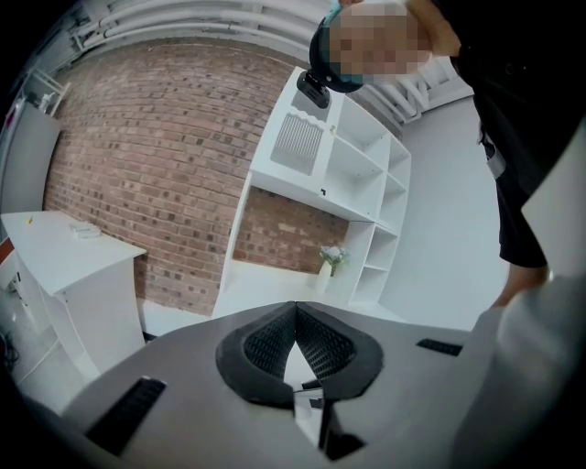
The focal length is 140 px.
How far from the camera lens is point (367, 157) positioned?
25.74 inches

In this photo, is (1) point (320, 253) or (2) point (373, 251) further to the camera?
(2) point (373, 251)

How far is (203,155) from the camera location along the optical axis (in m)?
0.657

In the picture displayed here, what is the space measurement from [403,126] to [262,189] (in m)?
1.895

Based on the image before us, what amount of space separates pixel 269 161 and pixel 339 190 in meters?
0.567

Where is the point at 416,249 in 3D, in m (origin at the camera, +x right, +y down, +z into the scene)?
(1.067, 0.151, 0.962)

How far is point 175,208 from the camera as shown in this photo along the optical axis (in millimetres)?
644

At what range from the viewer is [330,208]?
0.765 metres

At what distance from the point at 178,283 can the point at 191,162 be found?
2.420ft

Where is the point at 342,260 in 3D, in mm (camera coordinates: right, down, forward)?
(292, 167, 777)

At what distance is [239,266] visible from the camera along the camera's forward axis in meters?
0.726

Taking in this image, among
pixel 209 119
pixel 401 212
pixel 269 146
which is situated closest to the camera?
pixel 269 146

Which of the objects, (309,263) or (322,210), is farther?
(309,263)

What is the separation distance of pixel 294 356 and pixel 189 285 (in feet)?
2.493

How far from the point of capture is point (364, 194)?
82.7 cm

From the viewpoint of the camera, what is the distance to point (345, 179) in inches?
35.16

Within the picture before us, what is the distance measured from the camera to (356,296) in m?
0.896
